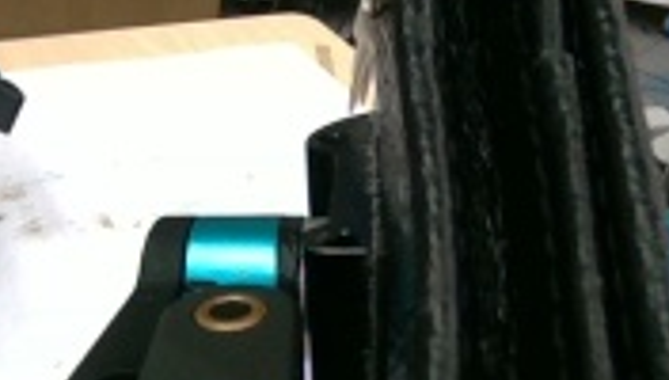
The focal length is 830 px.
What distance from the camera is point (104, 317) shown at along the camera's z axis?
1.367ft

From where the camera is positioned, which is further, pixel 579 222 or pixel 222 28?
pixel 222 28

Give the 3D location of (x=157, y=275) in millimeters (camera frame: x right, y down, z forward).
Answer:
(-19, 9, 90)

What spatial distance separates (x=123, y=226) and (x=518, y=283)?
0.430m

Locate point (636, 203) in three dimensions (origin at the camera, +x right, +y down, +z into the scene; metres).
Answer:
(0.025, 0.001, 0.066)

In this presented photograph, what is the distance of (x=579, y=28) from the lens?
73 mm

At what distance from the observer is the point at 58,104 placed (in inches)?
22.65

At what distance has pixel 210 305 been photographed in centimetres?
7.9

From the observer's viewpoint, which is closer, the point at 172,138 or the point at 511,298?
the point at 511,298

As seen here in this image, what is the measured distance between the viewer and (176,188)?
0.516 metres

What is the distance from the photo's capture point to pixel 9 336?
1.301 ft

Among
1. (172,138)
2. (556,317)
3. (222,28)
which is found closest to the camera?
(556,317)

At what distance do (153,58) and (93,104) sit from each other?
87mm

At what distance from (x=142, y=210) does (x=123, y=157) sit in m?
0.059

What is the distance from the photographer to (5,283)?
425 millimetres

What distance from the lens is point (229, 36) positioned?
27.97 inches

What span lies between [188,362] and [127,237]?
412 millimetres
